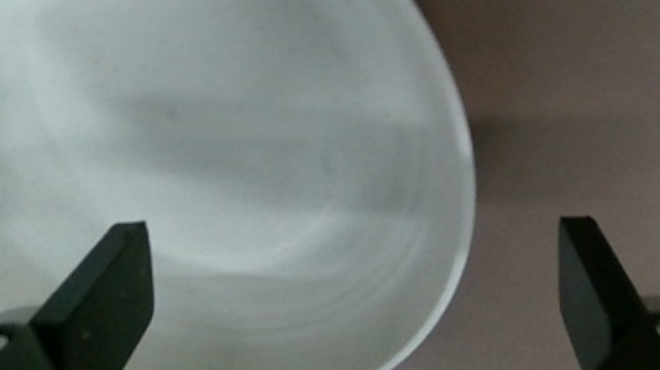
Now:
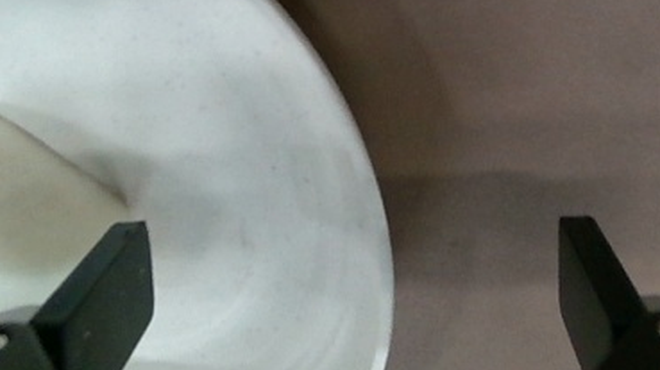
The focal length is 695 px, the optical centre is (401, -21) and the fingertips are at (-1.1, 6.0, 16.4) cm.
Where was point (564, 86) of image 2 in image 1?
[625, 34]
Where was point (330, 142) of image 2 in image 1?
[415, 80]
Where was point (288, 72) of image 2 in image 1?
[379, 18]
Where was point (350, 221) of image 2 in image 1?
[429, 150]
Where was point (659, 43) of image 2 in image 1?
out of view
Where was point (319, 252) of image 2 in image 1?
[397, 178]
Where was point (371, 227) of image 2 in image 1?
[450, 156]
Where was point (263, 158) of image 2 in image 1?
[348, 94]
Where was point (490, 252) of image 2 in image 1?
[547, 181]
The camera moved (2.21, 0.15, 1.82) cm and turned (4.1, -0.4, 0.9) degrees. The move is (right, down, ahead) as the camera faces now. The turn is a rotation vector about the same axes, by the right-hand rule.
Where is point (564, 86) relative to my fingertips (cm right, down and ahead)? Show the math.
Same point in image 1: (625, 34)
Lens distortion: small
Corrected for the turn = (625, 34) rotated by (-4.1, 0.4, -0.9) degrees = (633, 81)
Disparity in x = 633 − 564 = 69 px
Pixels from centre = 633 − 401 = 232 px
Depth = (focal length × move right − pixels from centre × move ahead) ÷ disparity = (695 × 2.21 − 232 × 1.82) ÷ 69 = (1535.95 − 422.24) ÷ 69 = 1113.71 ÷ 69 = 16.1 cm
Right of the camera = (x − centre x) × depth ÷ focal length = (564 − 401) × 16.1 ÷ 695 = 3.8 cm
Down from the camera = (y − centre y) × depth ÷ focal length = (86 − (-21)) × 16.1 ÷ 695 = 2.5 cm
Offset = (right, down, depth) − fingertips = (3.8, 2.5, 16.1) − (-1.1, 6.0, 16.4) = (4.9, -3.5, -0.3) cm
Between the fingers? no
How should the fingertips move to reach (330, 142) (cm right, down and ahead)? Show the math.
Same point in image 1: (415, 80)
Lens distortion: small
Corrected for the turn = (415, 80) rotated by (-4.1, 0.4, -0.9) degrees = (422, 131)
Disparity in x = 422 − 330 = 92 px
Pixels from centre = 422 − 401 = 21 px
Depth = (focal length × move right − pixels from centre × move ahead) ÷ disparity = (695 × 2.21 − 21 × 1.82) ÷ 92 = (1535.95 − 38.22) ÷ 92 = 1497.73 ÷ 92 = 16.3 cm
Right of the camera = (x − centre x) × depth ÷ focal length = (330 − 401) × 16.3 ÷ 695 = -1.7 cm
Down from the camera = (y − centre y) × depth ÷ focal length = (142 − (-21)) × 16.3 ÷ 695 = 3.8 cm
Offset = (right, down, depth) − fingertips = (-1.7, 3.8, 16.3) − (-1.1, 6.0, 16.4) = (-0.6, -2.2, -0.1) cm
Between the fingers? no
